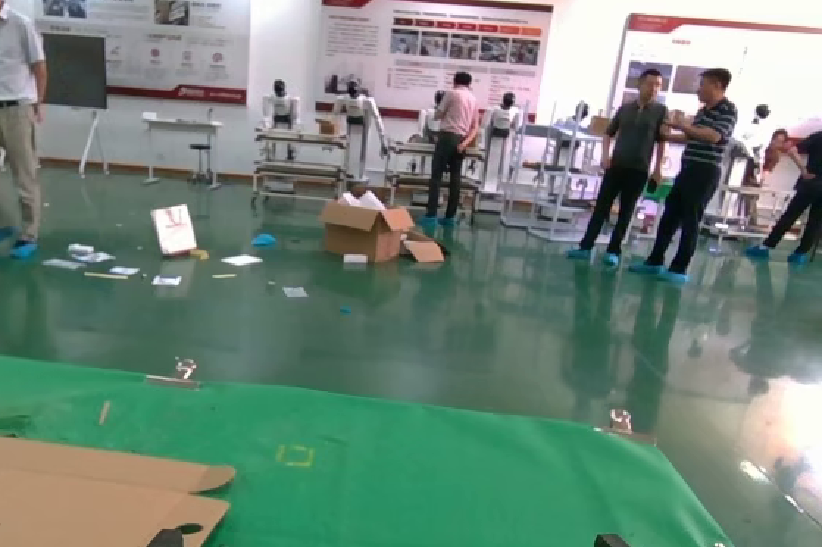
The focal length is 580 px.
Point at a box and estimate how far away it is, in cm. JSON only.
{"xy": [356, 230], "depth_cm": 438.7}
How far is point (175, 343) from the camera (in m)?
2.83
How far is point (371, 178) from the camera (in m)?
6.02
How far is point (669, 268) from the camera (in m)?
4.18
